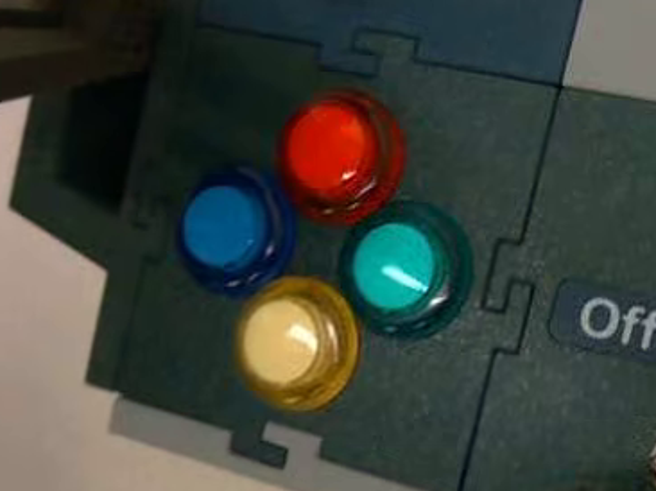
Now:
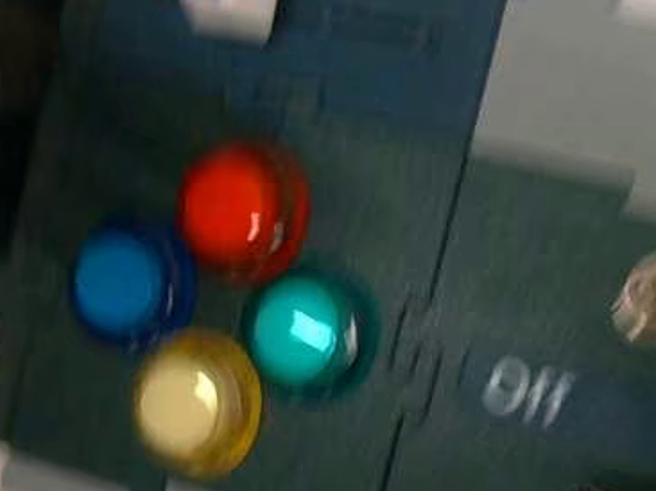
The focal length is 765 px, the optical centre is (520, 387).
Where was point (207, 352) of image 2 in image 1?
[305, 293]
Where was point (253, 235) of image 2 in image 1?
[350, 179]
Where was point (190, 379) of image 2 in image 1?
[289, 318]
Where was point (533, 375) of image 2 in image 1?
[624, 307]
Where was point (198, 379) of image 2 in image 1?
[296, 318]
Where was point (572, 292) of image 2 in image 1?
out of view
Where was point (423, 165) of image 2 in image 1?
[515, 106]
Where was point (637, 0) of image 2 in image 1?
out of view
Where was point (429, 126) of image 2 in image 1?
[520, 68]
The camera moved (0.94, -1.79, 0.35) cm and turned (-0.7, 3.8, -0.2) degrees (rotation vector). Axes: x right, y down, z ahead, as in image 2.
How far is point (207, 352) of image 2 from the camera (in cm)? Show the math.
In image 1: (305, 293)
Lens distortion: small
With the camera's turn undone = (305, 293) rotated by (0.7, -3.8, 0.2) degrees = (249, 281)
Shift in y = 281 - 352 = -71 px
Pixels from centre = 281 - 387 = -106 px
Depth = (focal length * move down - pixels from centre * move ahead) / shift = (765 * (-1.79) - (-106) * 0.35) / (-71) = (-1369.35 - (-37.1)) / (-71) = -1332.25 / (-71) = 18.8 cm
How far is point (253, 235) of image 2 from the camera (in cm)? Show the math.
In image 1: (350, 179)
Lens distortion: small
With the camera's turn undone = (350, 179) rotated by (0.7, -3.8, 0.2) degrees = (296, 165)
Shift in y = 165 - 235 = -70 px
Pixels from centre = 165 - 387 = -222 px
Depth = (focal length * move down - pixels from centre * move ahead) / shift = (765 * (-1.79) - (-222) * 0.35) / (-70) = (-1369.35 - (-77.7)) / (-70) = -1291.65 / (-70) = 18.5 cm
